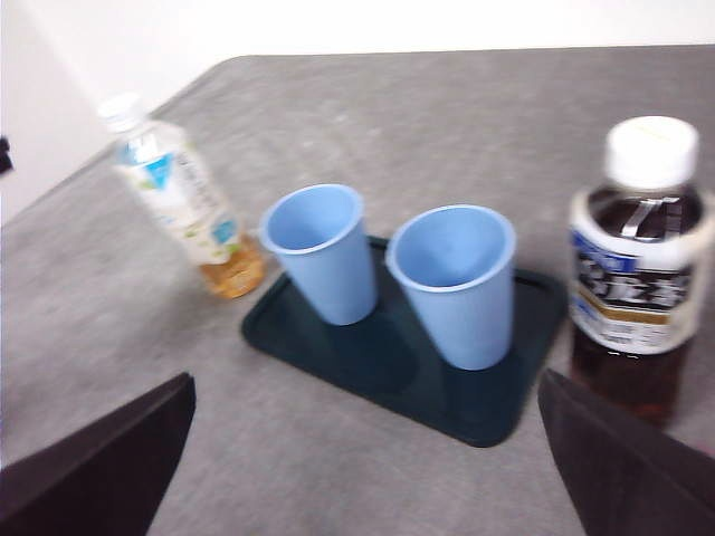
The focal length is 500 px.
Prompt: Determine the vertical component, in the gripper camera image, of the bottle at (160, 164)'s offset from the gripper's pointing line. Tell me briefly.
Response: 0.4 cm up relative to the gripper axis.

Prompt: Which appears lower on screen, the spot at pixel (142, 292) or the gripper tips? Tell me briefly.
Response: The gripper tips are lower in the image.

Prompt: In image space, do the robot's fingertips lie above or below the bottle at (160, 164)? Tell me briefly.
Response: In the image, the robot's fingertips are below the bottle at (160, 164).

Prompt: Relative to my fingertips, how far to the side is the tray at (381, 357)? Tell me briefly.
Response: Just about 1.2 cm to the right.

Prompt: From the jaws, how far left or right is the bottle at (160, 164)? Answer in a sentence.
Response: I'd say 16.0 cm to the left.

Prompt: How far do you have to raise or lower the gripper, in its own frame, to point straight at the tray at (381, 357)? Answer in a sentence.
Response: It's 14.3 cm down in the gripper's frame.

